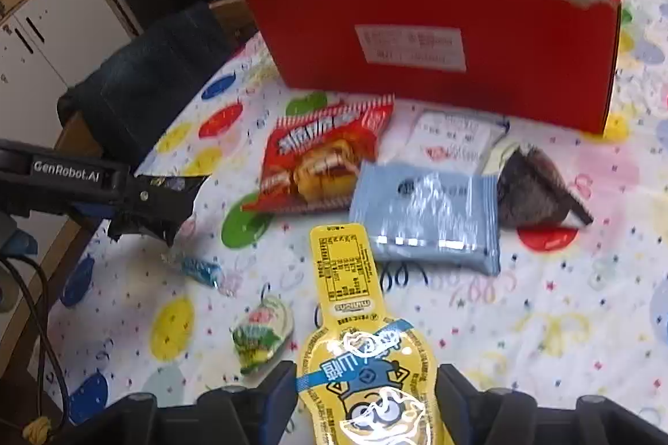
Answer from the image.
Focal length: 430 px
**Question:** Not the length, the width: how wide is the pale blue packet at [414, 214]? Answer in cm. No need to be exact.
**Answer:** 5 cm

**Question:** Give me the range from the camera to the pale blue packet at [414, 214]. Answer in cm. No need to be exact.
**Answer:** 23 cm

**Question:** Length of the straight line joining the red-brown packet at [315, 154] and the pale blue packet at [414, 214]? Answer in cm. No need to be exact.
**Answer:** 8 cm

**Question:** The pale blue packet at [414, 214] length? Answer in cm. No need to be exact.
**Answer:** 8 cm

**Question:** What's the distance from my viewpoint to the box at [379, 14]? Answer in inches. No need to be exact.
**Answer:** 10 in

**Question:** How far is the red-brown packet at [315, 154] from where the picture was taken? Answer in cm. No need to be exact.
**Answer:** 26 cm

